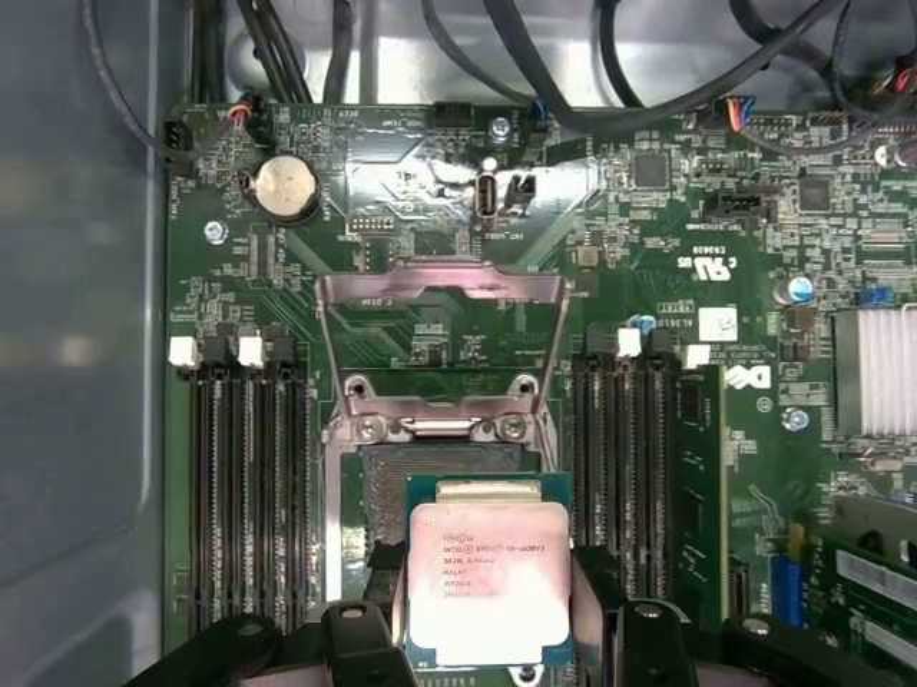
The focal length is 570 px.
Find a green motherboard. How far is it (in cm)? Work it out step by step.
Location: (724, 249)
Edge pixels: (166, 376), (834, 376)
Apparent size = 834 - 166 = 668 px
Real size ≈ 22.8 cm
Distance from the camera = focal length * real size / apparent size = 570 * 22.8 / 668 = 19.5 cm
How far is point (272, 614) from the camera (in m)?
0.185
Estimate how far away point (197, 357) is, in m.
0.174
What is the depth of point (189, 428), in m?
0.185
